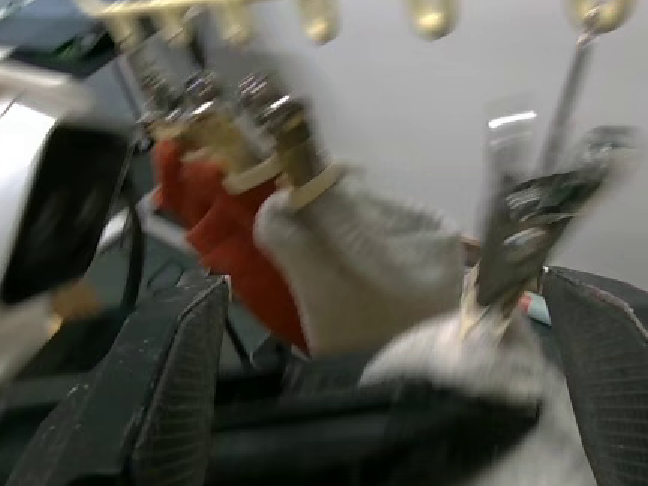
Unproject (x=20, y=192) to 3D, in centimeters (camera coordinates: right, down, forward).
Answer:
(-5.7, -1.0, 11.1)

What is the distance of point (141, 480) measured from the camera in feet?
0.210

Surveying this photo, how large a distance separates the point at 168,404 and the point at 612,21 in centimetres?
12.0

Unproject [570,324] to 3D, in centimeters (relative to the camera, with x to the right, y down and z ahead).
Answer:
(4.0, 1.3, 9.5)

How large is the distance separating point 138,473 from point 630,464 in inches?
2.36

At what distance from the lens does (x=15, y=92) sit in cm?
11.7

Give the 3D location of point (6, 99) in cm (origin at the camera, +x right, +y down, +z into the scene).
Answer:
(-6.3, -2.8, 11.5)

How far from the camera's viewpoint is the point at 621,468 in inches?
3.01

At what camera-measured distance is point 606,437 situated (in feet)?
0.266

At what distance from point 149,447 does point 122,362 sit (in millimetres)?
13

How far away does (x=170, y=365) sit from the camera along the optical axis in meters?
0.075

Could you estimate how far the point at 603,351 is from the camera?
0.083m

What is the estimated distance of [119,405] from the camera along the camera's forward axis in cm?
6.8

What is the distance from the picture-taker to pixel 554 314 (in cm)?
10.1

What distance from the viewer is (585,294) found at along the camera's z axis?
0.292ft
